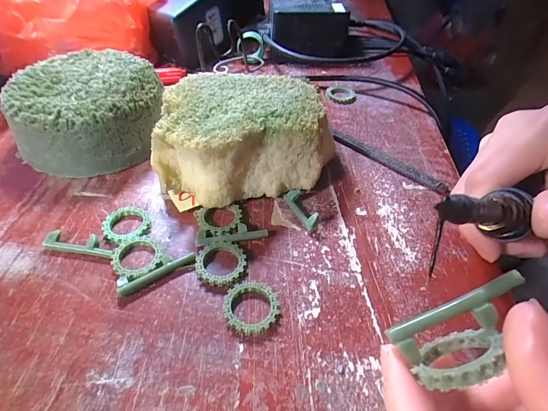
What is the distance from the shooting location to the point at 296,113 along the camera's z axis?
0.194m

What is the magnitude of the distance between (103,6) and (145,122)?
130 mm

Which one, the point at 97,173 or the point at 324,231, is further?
the point at 97,173

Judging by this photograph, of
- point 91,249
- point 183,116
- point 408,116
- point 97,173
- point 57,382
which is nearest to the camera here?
point 57,382

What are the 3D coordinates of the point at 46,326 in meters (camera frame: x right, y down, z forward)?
(-0.105, 0.056, 0.144)

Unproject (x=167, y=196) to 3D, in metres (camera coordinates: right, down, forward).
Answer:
(-0.069, -0.006, 0.207)

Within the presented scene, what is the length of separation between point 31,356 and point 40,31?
24.0 cm

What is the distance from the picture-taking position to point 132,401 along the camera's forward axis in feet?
0.410

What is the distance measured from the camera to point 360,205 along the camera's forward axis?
20.5 cm

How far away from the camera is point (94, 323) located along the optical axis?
0.146 m

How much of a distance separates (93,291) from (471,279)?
193 millimetres

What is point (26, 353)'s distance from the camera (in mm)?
135

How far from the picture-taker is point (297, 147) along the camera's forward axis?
193mm

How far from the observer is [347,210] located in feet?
0.661

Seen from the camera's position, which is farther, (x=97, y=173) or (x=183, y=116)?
(x=97, y=173)

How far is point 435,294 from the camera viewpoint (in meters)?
0.161

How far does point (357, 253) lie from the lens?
0.180m

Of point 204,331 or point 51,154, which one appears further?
point 51,154

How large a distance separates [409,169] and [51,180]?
0.243 m

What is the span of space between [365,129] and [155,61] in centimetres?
21.5

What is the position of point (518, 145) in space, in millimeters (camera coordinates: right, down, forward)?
(114, -28, 153)

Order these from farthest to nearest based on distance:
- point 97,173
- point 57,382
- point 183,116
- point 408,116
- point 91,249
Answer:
point 408,116 > point 97,173 > point 183,116 > point 91,249 > point 57,382
